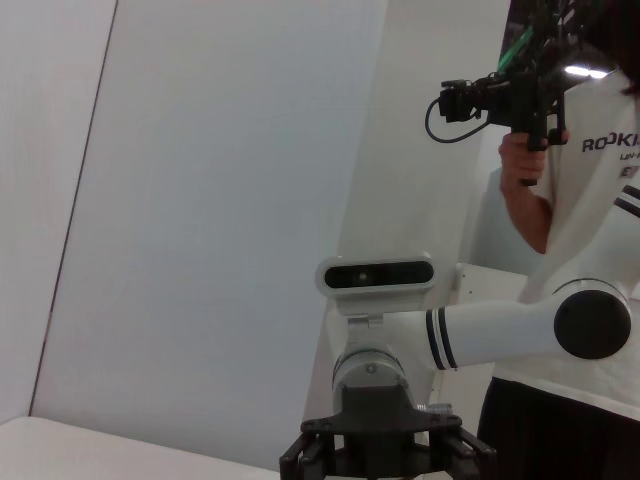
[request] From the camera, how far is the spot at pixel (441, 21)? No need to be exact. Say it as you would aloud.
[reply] One thousand seven hundred ninety-two millimetres.
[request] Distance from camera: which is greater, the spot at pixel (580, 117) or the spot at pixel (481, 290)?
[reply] The spot at pixel (481, 290).
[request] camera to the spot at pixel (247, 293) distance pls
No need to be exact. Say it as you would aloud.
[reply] Nine hundred three millimetres.
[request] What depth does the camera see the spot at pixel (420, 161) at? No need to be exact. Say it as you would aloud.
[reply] One thousand seven hundred fifty-four millimetres.
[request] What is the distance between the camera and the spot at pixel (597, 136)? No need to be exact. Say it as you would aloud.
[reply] One thousand eight millimetres.
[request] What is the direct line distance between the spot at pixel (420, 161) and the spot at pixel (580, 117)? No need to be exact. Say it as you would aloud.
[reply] Seven hundred twenty-three millimetres.
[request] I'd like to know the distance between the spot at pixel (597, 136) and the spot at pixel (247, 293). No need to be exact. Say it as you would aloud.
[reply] Six hundred twenty-five millimetres.
